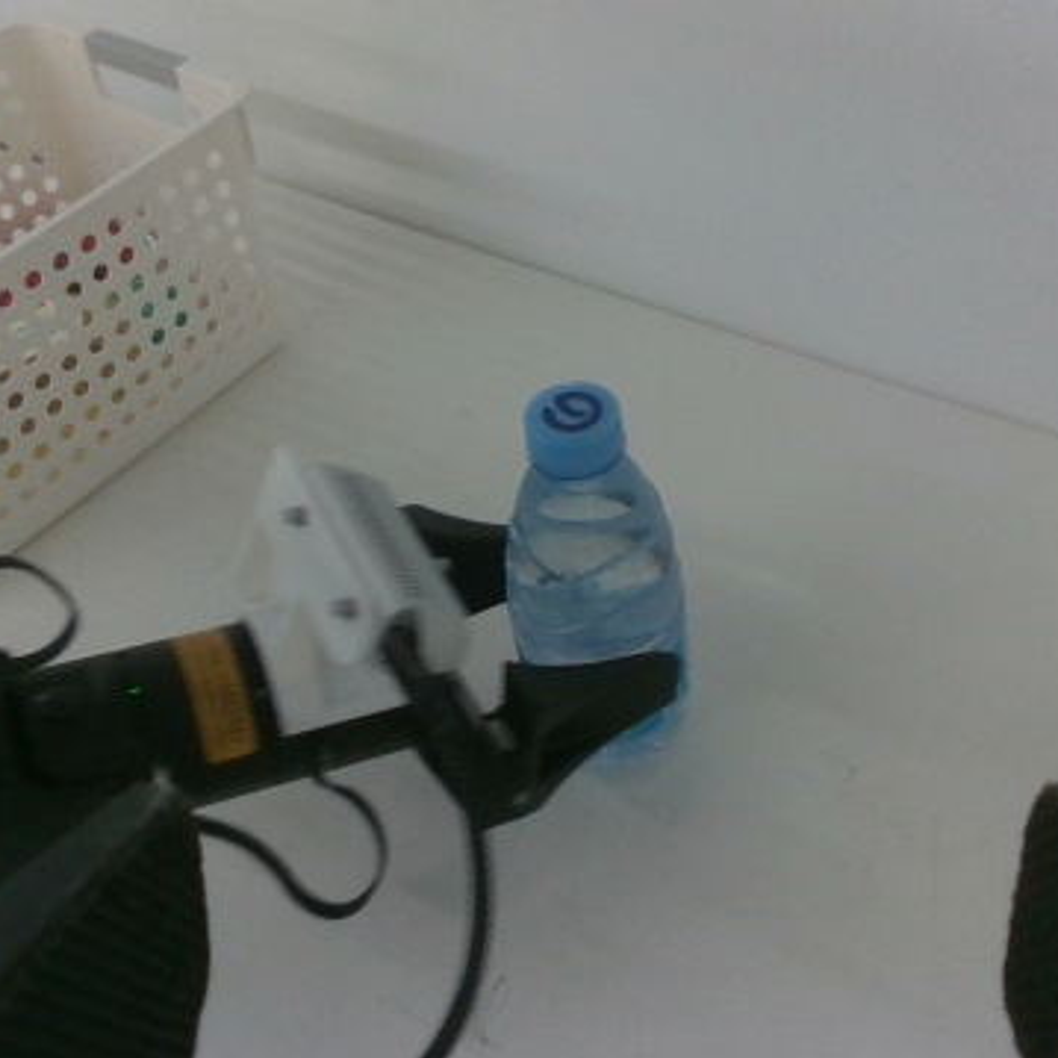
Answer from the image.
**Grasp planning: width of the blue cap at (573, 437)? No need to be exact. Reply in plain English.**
The span of the blue cap at (573, 437) from edge to edge is 3 cm.

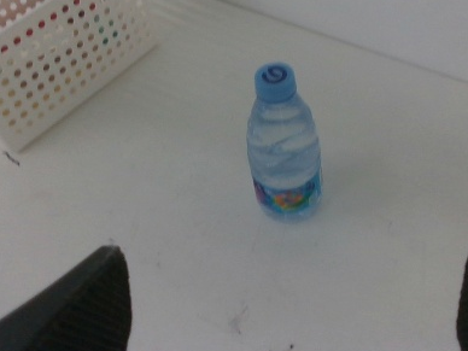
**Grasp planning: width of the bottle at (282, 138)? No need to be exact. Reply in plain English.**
The span of the bottle at (282, 138) from edge to edge is 6 cm.

